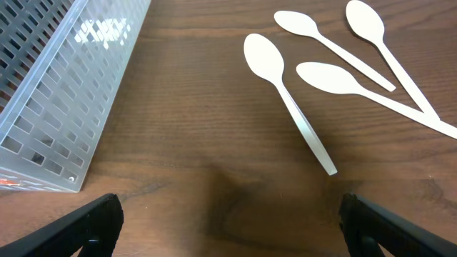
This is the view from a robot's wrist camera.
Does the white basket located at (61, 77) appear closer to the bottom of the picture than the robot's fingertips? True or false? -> false
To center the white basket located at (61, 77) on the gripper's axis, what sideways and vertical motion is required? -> 12.4 cm to the left / 3.4 cm up
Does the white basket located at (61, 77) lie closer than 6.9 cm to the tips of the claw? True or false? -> false
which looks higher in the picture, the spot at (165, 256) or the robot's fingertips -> the robot's fingertips
